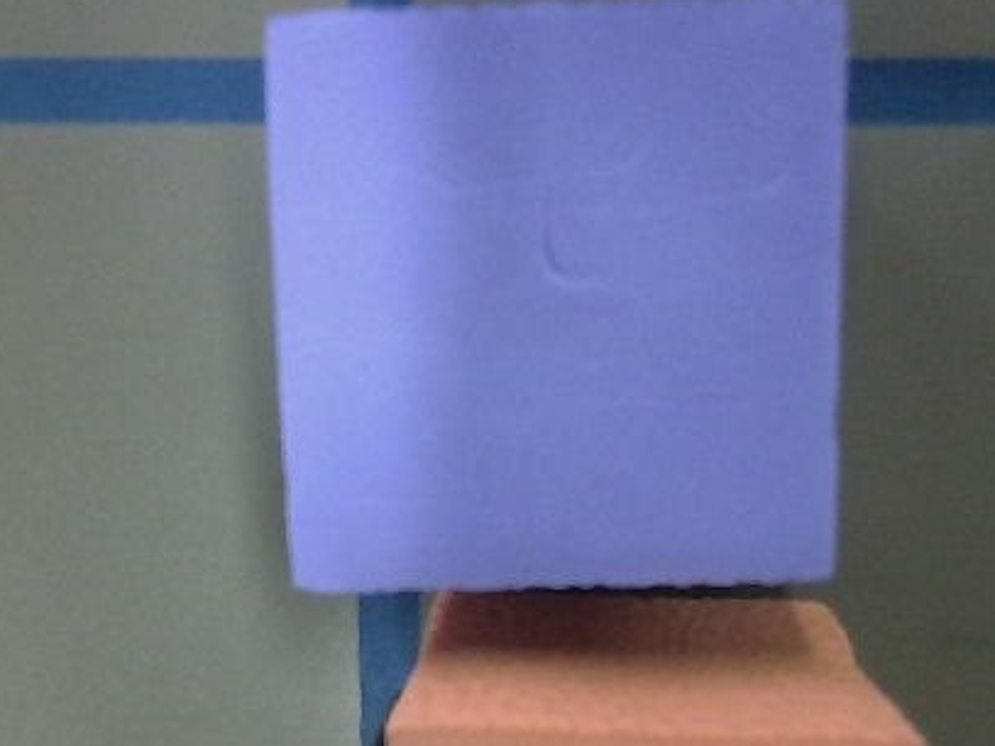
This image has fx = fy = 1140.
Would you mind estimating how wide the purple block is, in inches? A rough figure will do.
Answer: about 2 inches
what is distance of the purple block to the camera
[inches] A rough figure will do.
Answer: about 5 inches
